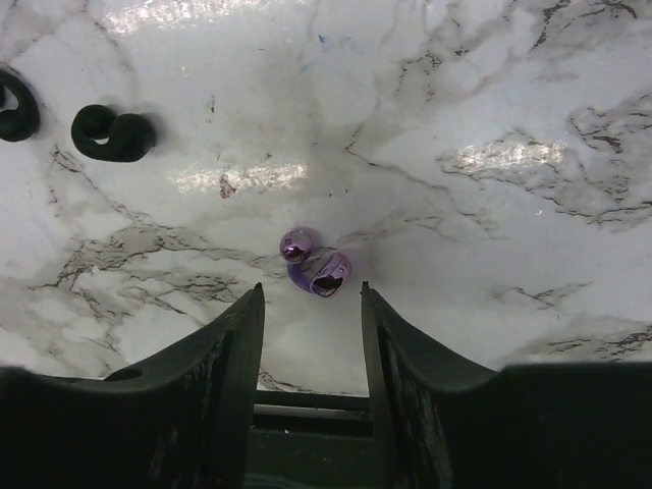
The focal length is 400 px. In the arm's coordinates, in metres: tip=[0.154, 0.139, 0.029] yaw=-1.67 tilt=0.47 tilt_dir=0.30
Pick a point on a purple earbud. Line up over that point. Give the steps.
Purple earbud: pixel (331, 275)
Going straight down, the gripper lands at: (316, 288)
Offset right in the image ≈ 0.006 m
Offset up in the image ≈ 0.005 m
Image right, in the arm's axes = (cos(yaw), sin(yaw)) = (cos(-1.67), sin(-1.67)) = (-0.099, -0.995)
Image up, in the arm's axes = (-sin(yaw), cos(yaw)) = (0.995, -0.099)
Move = offset right × image right + offset up × image up = 0.006 × (-0.099, -0.995) + 0.005 × (0.995, -0.099) = (0.004, -0.006) m
New position = tip + move = (0.154, 0.139) + (0.004, -0.006) = (0.158, 0.133) m
Distance to move = √(0.004² + (-0.006)²) = 0.007 m
Lined up already (within 0.02 m)? 0.007 < 0.02, so yes
